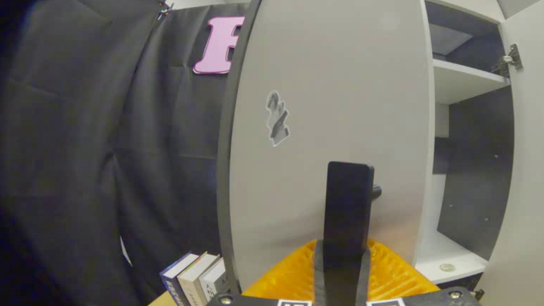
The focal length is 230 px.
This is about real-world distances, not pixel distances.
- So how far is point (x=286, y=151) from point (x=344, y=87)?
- It's about 9.2 cm.
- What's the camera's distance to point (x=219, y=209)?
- Maybe 32.7 cm.
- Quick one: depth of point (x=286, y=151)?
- 22.6 cm or so.
